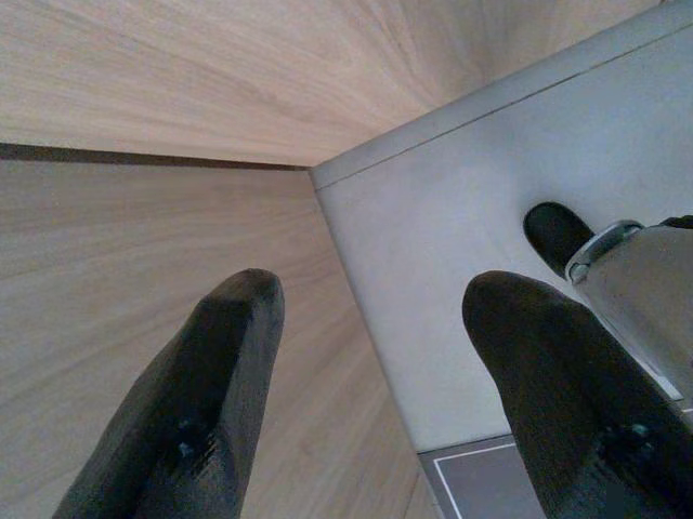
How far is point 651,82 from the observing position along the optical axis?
55.5cm

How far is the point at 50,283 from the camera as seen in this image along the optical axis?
294 millimetres

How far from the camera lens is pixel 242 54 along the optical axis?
265 mm

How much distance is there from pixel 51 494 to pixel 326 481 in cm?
29.7

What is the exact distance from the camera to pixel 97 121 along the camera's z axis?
278 mm

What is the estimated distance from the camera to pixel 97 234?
13.26 inches

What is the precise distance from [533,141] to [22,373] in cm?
62.2

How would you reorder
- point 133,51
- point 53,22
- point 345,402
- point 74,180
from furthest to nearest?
point 345,402, point 74,180, point 133,51, point 53,22

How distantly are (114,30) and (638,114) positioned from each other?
2.013 feet

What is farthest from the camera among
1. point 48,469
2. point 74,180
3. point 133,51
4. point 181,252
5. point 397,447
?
point 397,447

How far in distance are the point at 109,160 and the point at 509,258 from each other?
0.534 metres

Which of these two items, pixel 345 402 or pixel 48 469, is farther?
pixel 345 402

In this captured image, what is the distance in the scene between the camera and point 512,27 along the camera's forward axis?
16.42 inches

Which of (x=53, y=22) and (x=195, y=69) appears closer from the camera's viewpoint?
(x=53, y=22)

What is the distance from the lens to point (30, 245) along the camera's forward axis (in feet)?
0.952

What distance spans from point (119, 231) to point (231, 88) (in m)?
0.151

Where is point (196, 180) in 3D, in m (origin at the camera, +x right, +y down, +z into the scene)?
(-0.160, -0.085, 0.454)

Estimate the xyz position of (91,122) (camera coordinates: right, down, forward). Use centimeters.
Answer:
(-16.5, -8.9, 27.7)

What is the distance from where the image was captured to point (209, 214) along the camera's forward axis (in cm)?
45.8

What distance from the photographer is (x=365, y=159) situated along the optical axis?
705 mm

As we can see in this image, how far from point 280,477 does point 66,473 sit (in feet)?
0.677

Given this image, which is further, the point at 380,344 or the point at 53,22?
the point at 380,344

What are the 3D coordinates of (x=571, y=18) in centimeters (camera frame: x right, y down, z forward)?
(23.5, -25.9, 46.0)
